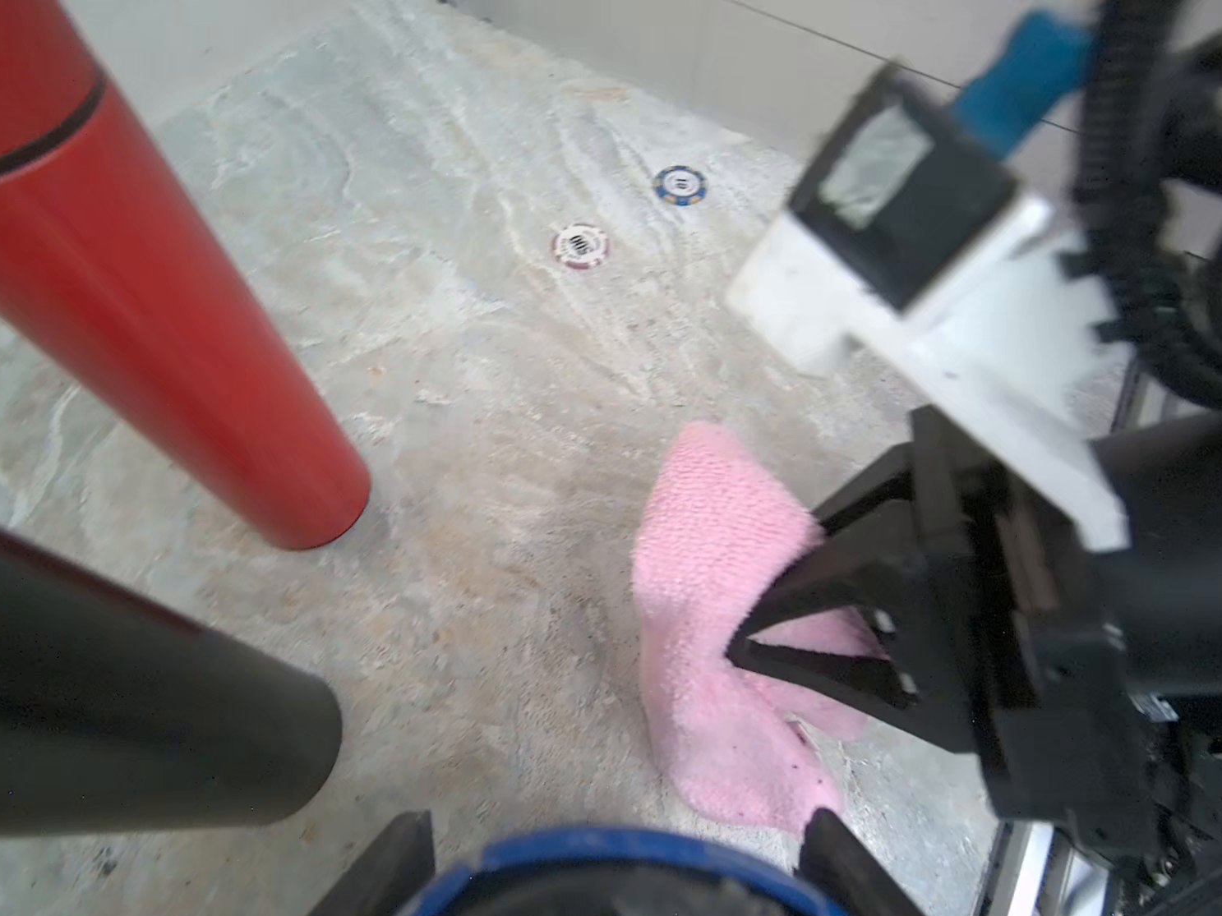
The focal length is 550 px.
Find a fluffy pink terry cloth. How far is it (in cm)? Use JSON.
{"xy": [724, 528], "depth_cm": 16.7}
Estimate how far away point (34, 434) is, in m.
0.312
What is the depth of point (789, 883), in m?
0.067
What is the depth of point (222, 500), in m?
0.253
